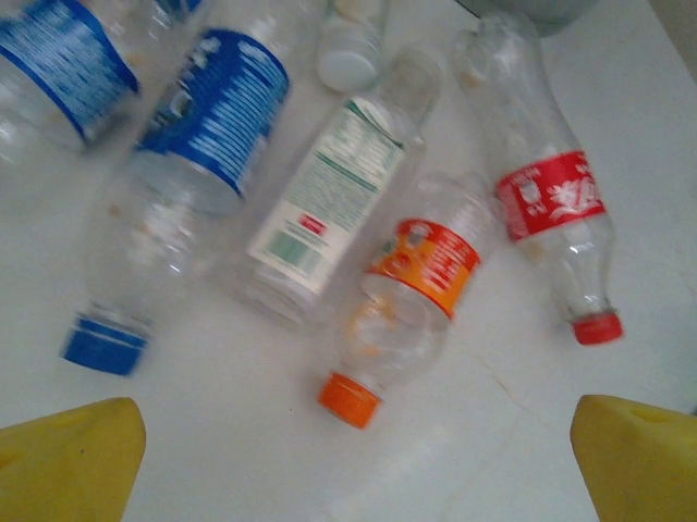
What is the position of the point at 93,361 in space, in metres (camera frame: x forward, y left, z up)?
(0.173, 0.105, -0.041)

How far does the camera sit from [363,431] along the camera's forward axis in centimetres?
24.8

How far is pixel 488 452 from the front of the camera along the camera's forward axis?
0.898 ft

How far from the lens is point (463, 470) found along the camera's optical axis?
0.868ft

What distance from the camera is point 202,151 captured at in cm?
19.2

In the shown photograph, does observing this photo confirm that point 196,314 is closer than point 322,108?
Yes

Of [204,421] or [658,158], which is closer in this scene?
[204,421]

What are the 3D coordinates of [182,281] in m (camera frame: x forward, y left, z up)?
(0.204, 0.080, -0.010)

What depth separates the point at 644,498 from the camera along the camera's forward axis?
0.238ft

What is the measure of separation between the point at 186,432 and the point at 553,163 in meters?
0.270

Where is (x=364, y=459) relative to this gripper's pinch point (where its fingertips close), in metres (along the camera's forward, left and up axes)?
(0.151, -0.007, -0.079)

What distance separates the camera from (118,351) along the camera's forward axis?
17.7 cm

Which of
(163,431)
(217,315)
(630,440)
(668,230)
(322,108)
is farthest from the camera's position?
(668,230)

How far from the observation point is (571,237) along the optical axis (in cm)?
27.7

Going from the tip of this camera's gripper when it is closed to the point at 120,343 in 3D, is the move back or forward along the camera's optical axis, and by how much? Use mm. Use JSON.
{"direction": "forward", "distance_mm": 85}

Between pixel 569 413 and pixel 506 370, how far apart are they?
0.200ft

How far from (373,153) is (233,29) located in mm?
93

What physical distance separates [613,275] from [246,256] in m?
0.313

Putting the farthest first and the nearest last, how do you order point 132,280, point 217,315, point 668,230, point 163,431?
point 668,230 → point 217,315 → point 163,431 → point 132,280

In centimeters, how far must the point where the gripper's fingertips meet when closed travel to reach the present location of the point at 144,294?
13.5

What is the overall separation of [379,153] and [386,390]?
0.458ft

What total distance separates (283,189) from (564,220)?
18.3 centimetres

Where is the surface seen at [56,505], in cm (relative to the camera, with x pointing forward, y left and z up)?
(6.9, 4.8, -4.0)

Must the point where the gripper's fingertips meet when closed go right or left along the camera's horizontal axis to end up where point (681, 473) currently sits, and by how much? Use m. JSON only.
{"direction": "right", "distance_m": 0.049}

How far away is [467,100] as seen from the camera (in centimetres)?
33.7

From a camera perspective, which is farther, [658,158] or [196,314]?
[658,158]

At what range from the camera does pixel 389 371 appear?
0.221 m
